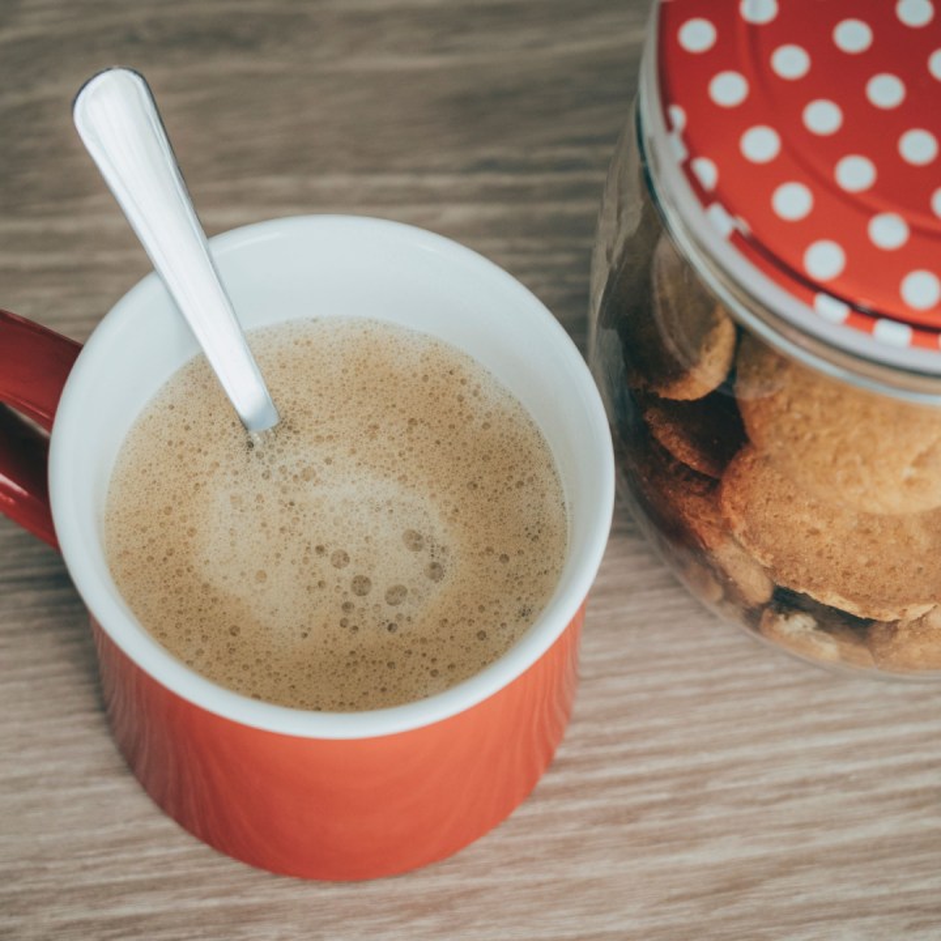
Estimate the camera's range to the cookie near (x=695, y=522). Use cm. 31.4 centimetres.
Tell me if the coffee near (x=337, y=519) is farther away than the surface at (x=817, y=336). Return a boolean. True
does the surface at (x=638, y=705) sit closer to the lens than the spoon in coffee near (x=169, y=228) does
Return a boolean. False
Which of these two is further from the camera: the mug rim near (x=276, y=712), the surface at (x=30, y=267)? The surface at (x=30, y=267).
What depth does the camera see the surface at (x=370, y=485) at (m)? 0.315 metres.
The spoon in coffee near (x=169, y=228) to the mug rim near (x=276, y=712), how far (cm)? 7.3 centimetres.
